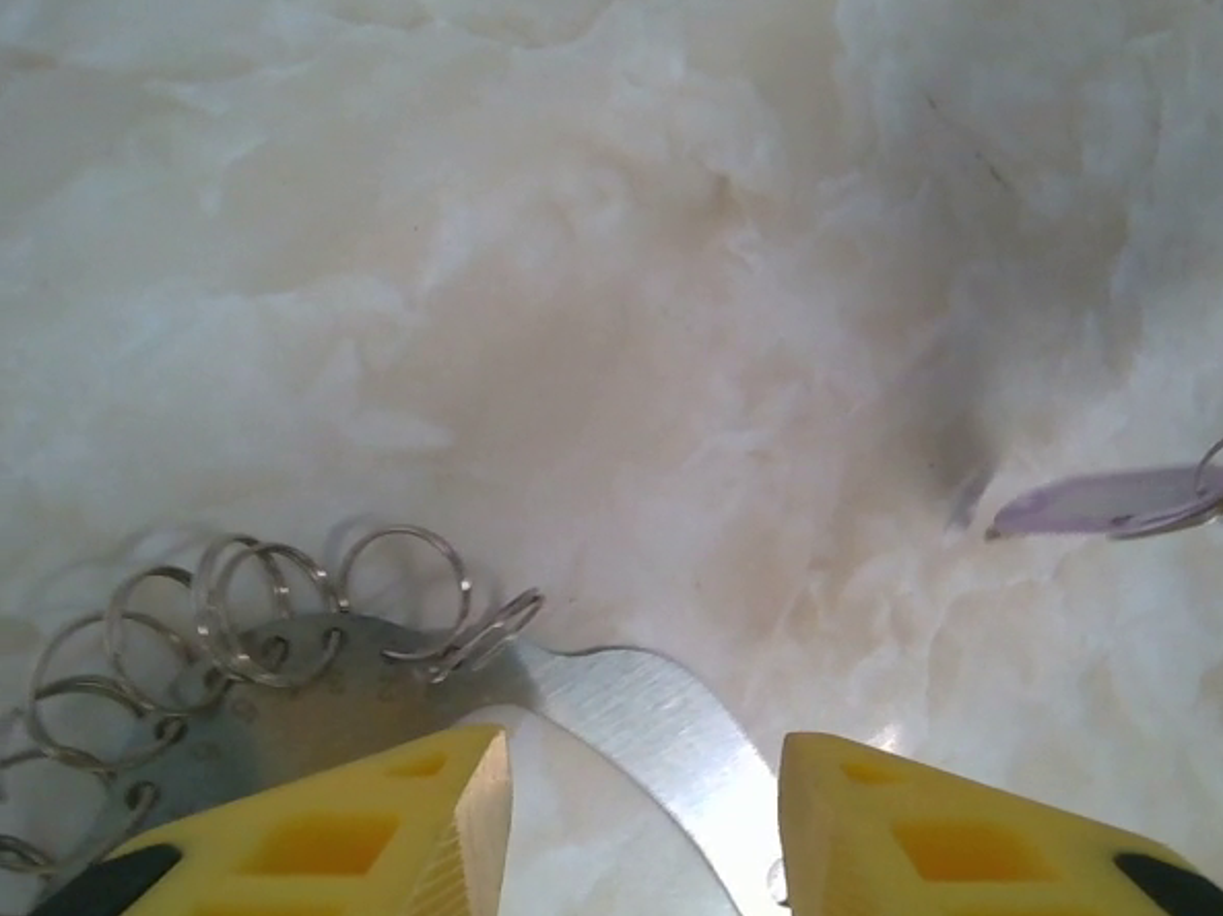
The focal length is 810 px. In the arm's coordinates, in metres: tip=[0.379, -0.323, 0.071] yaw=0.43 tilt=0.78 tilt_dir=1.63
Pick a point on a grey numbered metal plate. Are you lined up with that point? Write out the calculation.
Grey numbered metal plate: pixel (627, 702)
Spot straight below the gripper: (542, 741)
Gap right in the picture ≈ 0.015 m
Gap up in the picture ≈ 0.007 m
Picture right, in the arm's axes = (cos(yaw), sin(yaw)) = (cos(0.43), sin(0.43)) = (0.909, 0.417)
Picture up, in the arm's axes = (-sin(yaw), cos(yaw)) = (-0.417, 0.909)
Move = gap right × picture right + gap up × picture up = 0.015 × (0.909, 0.417) + 0.007 × (-0.417, 0.909) = (0.011, 0.013) m
New position = tip + move = (0.379, -0.323) + (0.011, 0.013) = (0.390, -0.310) m
Distance to move = √(0.011² + 0.013²) = 0.017 m
Lined up (within 0.02 m)? 0.017 < 0.02, so yes
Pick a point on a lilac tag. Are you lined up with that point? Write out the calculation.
Lilac tag: pixel (1155, 496)
Spot straight below the gripper: (542, 741)
Gap right in the picture ≈ 0.100 m
Gap up in the picture ≈ 0.043 m
Picture right, in the arm's axes = (cos(yaw), sin(yaw)) = (cos(0.43), sin(0.43)) = (0.909, 0.417)
Picture up, in the arm's axes = (-sin(yaw), cos(yaw)) = (-0.417, 0.909)
Move = gap right × picture right + gap up × picture up = 0.100 × (0.909, 0.417) + 0.043 × (-0.417, 0.909) = (0.073, 0.081) m
New position = tip + move = (0.379, -0.323) + (0.073, 0.081) = (0.452, -0.242) m
Distance to move = √(0.073² + 0.081²) = 0.109 m
Lined up (within 0.02 m)? 0.109 ≥ 0.02, so no
